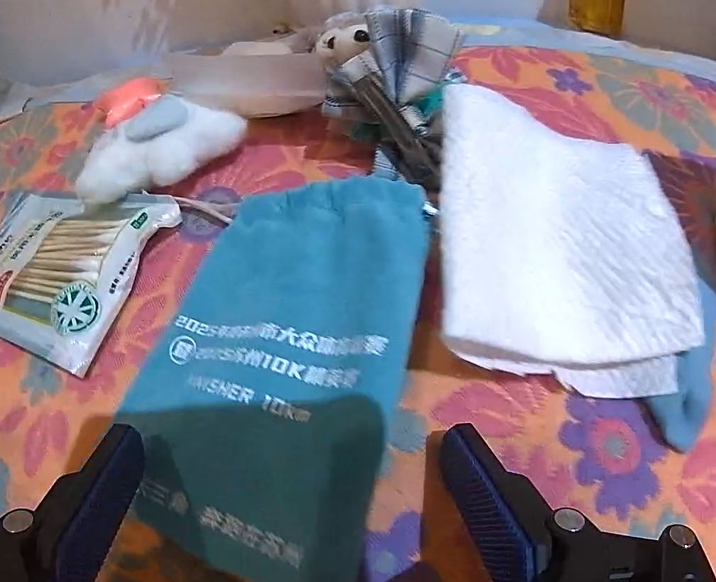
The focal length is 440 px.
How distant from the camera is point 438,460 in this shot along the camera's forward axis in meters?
0.119

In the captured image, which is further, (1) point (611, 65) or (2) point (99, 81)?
(2) point (99, 81)

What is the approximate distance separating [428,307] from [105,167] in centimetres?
16.3

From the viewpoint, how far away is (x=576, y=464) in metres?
0.114

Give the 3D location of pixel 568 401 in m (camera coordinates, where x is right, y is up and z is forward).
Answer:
(0.068, -0.034, 0.126)

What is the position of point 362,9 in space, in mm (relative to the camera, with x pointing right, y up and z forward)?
(10, 175, 233)

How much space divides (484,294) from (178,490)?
0.101m

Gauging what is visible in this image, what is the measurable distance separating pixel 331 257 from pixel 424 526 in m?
0.084

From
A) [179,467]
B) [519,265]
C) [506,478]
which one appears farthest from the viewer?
[519,265]

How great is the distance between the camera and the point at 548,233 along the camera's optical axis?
13.9 cm

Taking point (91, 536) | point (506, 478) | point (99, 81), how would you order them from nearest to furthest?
point (91, 536) < point (506, 478) < point (99, 81)

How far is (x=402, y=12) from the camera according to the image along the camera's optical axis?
0.470 ft

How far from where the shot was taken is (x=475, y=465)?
0.308 ft

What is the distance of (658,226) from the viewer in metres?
0.126

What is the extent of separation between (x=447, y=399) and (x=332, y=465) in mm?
46

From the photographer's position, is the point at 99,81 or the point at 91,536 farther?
the point at 99,81

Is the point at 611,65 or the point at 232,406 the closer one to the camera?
the point at 232,406

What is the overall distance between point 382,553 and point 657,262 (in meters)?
0.123

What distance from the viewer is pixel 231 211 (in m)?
0.191

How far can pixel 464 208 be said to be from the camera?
0.421 feet

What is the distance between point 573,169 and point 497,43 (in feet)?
0.586

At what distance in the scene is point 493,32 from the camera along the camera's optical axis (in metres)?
0.300

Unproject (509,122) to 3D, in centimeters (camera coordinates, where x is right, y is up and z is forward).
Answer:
(6.0, 6.4, 15.3)
